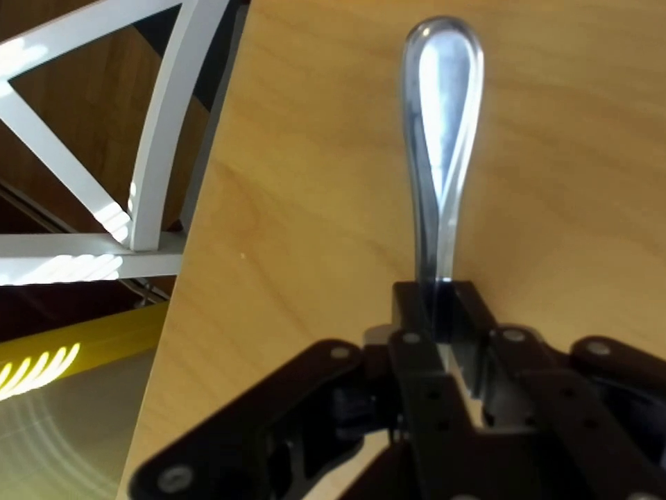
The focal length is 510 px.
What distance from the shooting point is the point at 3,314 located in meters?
1.166

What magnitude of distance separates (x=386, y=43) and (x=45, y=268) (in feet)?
1.566

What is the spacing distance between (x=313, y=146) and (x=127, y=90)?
135.3cm

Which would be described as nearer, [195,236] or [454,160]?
[454,160]

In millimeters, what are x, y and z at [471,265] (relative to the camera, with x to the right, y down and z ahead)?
(47, 5, 171)

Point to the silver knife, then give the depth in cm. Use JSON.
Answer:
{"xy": [442, 104], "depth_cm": 15.1}

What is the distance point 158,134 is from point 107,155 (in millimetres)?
1009

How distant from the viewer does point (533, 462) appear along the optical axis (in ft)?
0.286

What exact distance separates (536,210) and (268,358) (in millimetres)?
127

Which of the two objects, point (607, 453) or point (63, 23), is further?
point (63, 23)

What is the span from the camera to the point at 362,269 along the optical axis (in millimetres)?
192

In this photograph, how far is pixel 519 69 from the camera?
0.155m

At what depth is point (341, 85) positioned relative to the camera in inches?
7.33

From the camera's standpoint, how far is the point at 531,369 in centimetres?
10.9

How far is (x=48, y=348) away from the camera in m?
0.687

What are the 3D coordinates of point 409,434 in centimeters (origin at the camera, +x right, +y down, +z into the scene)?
(1.3, 3.1, 8.6)

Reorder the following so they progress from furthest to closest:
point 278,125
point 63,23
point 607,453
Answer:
1. point 63,23
2. point 278,125
3. point 607,453

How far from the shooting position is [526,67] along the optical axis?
0.505 ft
